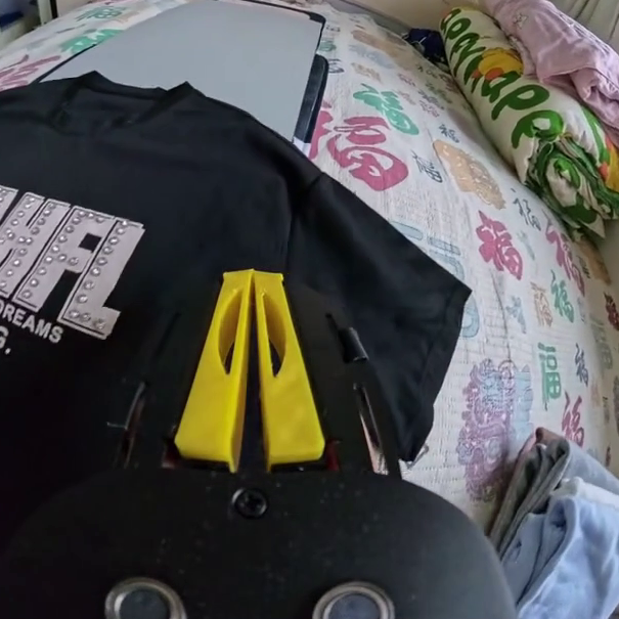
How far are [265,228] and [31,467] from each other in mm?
462

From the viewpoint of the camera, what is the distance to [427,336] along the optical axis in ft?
1.582

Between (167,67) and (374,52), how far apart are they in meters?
1.252

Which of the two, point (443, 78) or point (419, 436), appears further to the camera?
point (443, 78)

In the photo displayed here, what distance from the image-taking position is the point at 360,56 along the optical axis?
1065mm

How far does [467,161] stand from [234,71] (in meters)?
0.848

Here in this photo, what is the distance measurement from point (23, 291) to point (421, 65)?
2.230 meters

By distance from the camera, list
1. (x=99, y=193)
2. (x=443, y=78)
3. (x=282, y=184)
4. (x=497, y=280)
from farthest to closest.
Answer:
(x=443, y=78)
(x=497, y=280)
(x=282, y=184)
(x=99, y=193)

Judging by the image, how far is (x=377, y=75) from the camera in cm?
100.1

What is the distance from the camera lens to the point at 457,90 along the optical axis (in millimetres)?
1441

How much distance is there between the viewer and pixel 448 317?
51.4 cm

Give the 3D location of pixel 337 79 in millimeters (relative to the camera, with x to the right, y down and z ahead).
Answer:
(137, -793, 820)

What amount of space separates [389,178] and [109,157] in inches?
23.13

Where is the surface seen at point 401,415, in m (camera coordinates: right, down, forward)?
(0.138, 0.154, 0.405)

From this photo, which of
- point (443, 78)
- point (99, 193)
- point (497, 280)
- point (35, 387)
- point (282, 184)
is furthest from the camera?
point (443, 78)

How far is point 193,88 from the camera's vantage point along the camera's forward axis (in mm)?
481

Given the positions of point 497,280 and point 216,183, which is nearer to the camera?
point 216,183

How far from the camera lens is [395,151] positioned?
694 millimetres

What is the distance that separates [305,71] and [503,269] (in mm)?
827

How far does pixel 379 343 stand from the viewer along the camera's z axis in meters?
0.439

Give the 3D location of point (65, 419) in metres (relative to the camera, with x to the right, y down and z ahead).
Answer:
(-0.265, 0.134, 0.234)

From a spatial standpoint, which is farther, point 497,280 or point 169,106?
point 497,280

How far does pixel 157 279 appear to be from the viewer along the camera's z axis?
33.3 centimetres
